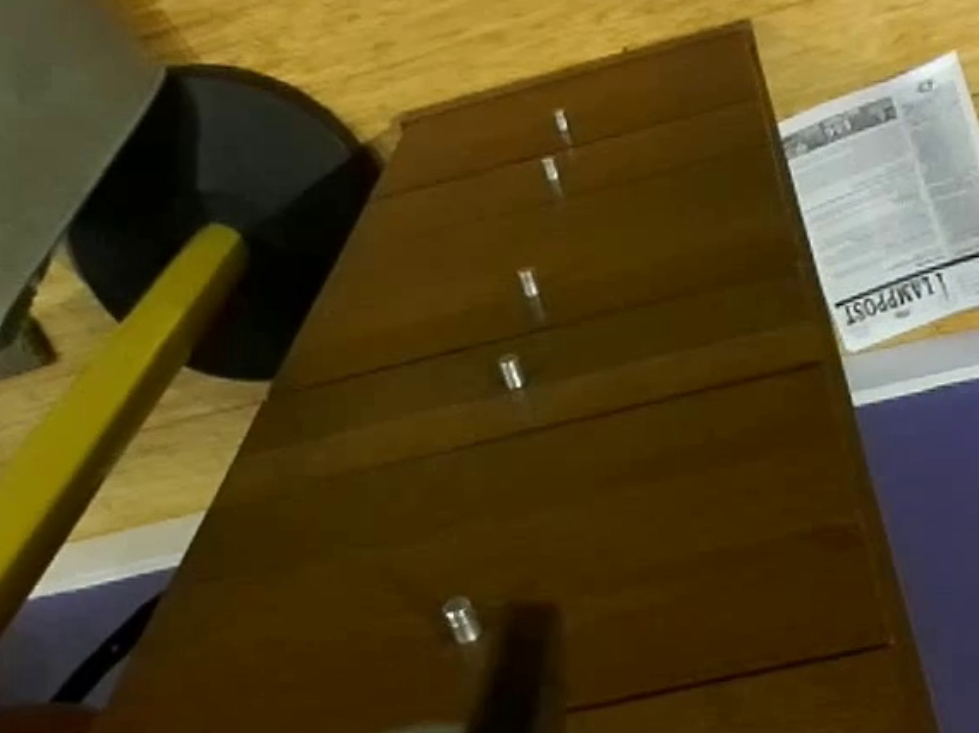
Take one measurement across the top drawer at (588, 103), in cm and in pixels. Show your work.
Real size ~ 33.1 cm
Opposite edges: (391, 157), (755, 59)
Size in the image = sqrt((755 - 391)**2 + (157 - 59)**2) = 377 px
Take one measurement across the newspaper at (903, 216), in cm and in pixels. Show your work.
Real size ~ 26.0 cm
Opposite edges: (864, 89), (936, 320)
Size in the image = sqrt((936 - 864)**2 + (320 - 89)**2) = 242 px
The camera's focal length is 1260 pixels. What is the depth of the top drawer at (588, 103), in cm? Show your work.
Depth = focal length * real size / size in the image = 1260 * 33.1 / 377 = 110.6 cm
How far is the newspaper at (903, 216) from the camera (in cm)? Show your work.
Depth = focal length * real size / size in the image = 1260 * 26.0 / 242 = 135.4 cm
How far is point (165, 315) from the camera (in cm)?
109.5
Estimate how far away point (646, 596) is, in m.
0.521
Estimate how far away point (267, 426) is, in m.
0.741
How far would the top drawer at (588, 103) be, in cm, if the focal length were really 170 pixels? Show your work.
Depth = focal length * real size / size in the image = 170 * 33.1 / 377 = 14.9 cm
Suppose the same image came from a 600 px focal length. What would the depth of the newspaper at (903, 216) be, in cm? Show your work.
Depth = focal length * real size / size in the image = 600 * 26.0 / 242 = 64.5 cm
